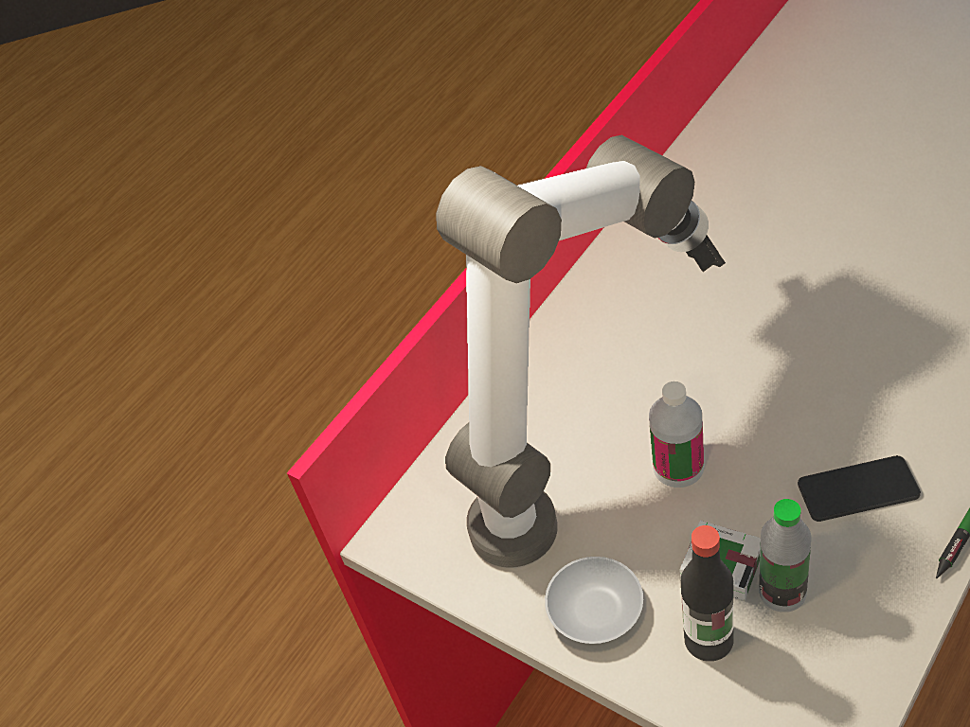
Q1. Does the phone near <858, 488> or the bottle near <708, 598> sit farther from the camera?
A1. The phone.

Q2. Which has the larger depth value, the spot at pixel <763, 566> or the spot at pixel <904, 345>?
A2. The spot at pixel <904, 345>.

Q3. For my depth test, please say which of the spot at pixel <588, 641> and the spot at pixel <514, 215> is the farther object.
A3. The spot at pixel <588, 641>.

Q4. What depth would a depth sensor at the camera report for the bowl near <594, 599>? Roughly is fine. Spell it out.
A4. One hundred fifty-seven centimetres.

Q5. What's the camera depth reading for the spot at pixel <154, 360>? Roughly is fine. Spell it out.
A5. Three hundred twenty centimetres.

Q6. i need the depth for the spot at pixel <509, 34>
Roughly is fine. Spell it out.
A6. Three hundred ninety centimetres.

Q7. Work out how far the spot at pixel <643, 160> is from the camera's viewpoint. Roughly is fine. Spell it out.
A7. One hundred forty-four centimetres.

